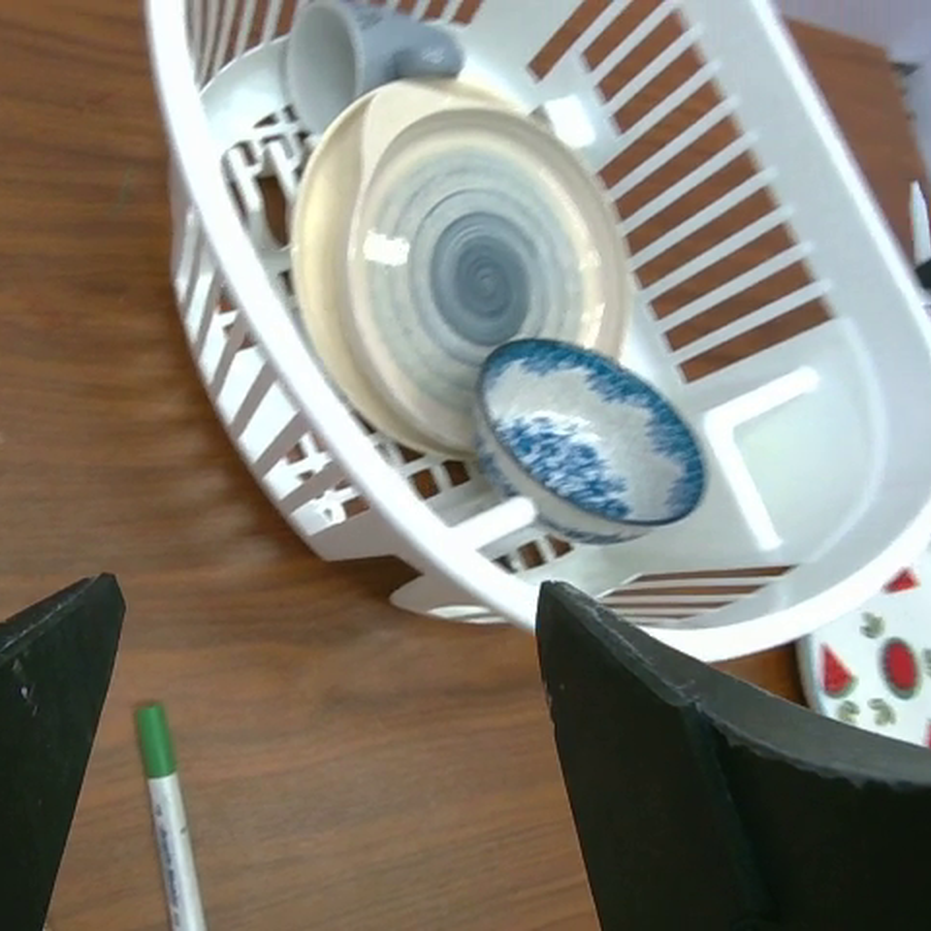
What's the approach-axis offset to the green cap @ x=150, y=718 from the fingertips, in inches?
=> 2.4 inches
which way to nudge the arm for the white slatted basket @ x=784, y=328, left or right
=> right
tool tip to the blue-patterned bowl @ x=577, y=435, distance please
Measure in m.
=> 0.291 metres
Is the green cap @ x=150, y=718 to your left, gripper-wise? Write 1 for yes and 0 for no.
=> 1
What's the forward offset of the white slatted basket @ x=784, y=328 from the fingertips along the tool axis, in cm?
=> 26.8 centimetres
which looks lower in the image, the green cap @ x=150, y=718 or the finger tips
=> the green cap @ x=150, y=718
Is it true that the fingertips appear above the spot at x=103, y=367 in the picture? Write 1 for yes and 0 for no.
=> 0
